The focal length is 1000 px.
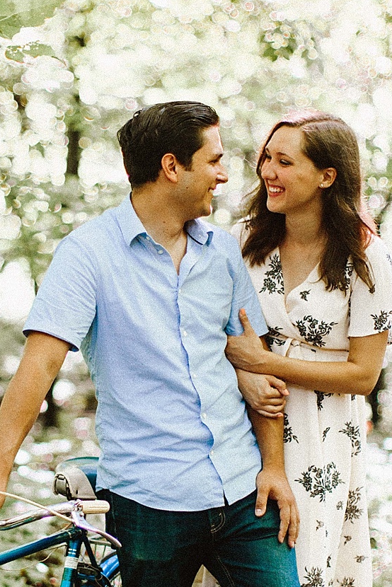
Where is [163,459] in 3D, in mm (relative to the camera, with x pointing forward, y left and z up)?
(2830, 94, -474)

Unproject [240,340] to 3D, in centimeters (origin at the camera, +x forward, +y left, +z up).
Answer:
(309, -13, -15)

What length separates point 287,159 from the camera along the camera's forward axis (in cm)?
312

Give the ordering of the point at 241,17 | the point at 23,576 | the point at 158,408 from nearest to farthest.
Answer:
the point at 158,408 < the point at 23,576 < the point at 241,17

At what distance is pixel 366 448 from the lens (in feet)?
10.9

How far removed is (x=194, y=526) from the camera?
2.85 meters

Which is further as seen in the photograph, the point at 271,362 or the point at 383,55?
the point at 383,55

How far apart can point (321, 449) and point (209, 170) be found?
0.95m

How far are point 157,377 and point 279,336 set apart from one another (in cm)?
52

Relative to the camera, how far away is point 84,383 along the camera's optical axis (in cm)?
1065

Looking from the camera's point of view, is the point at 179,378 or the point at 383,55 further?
the point at 383,55

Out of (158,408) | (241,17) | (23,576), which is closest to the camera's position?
(158,408)

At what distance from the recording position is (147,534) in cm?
282

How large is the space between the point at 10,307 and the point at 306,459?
8.20 m

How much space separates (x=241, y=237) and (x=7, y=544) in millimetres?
3007

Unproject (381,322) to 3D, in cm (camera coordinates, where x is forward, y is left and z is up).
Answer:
(315, -57, -9)

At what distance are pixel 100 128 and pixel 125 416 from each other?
4.59 meters

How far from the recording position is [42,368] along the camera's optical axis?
265cm

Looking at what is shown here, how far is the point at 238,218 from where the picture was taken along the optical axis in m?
3.45

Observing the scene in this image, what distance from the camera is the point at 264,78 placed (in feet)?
26.7

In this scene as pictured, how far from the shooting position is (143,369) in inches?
113

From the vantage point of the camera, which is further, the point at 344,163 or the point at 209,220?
the point at 209,220

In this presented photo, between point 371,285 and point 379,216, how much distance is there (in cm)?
536
